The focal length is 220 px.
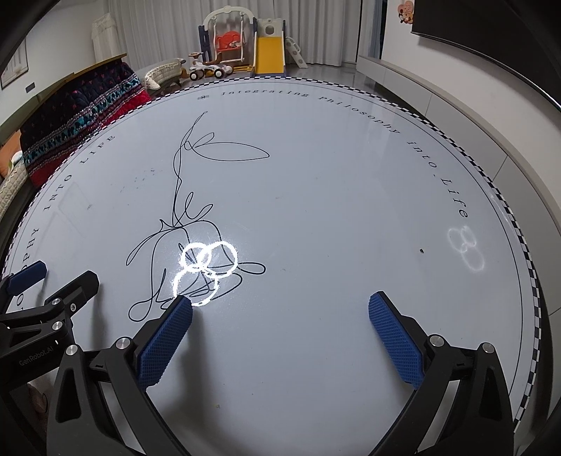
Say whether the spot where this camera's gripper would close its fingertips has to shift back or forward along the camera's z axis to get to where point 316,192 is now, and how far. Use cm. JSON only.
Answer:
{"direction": "forward", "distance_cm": 3.8}

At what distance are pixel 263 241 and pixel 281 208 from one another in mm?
32

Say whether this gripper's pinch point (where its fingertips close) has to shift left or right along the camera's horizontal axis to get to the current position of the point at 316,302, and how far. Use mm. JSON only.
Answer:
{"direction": "right", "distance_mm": 19}

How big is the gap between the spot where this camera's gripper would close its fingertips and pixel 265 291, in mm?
14

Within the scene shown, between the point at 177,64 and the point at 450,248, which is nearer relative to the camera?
the point at 450,248

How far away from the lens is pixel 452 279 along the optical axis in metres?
0.119

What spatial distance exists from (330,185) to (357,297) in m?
0.096

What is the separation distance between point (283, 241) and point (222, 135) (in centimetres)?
16.4

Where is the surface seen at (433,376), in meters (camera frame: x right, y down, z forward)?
(0.048, 0.044, 0.043)

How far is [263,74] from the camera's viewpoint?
185.1cm

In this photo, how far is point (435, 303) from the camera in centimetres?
11.0

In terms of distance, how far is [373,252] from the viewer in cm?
13.4

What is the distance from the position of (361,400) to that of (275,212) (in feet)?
0.438

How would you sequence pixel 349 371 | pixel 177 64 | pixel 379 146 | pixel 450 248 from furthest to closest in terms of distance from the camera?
pixel 177 64 → pixel 379 146 → pixel 450 248 → pixel 349 371

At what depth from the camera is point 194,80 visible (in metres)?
2.130

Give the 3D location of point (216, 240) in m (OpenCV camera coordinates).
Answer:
(-0.043, 0.003, 0.141)

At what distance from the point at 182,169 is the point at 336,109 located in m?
0.239

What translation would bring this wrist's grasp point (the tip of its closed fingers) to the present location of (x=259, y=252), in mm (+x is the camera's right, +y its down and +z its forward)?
(-15, -27, 6)

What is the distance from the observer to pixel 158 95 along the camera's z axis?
1.727 metres

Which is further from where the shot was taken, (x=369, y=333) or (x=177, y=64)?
(x=177, y=64)

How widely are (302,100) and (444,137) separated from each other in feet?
0.831

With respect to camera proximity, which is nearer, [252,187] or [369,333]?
[369,333]

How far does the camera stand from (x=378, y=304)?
99mm

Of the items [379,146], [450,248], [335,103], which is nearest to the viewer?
[450,248]

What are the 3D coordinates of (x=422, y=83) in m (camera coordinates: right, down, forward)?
(0.928, -1.006, 0.909)

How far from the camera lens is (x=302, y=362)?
0.097 metres

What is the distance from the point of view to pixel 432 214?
0.155 metres
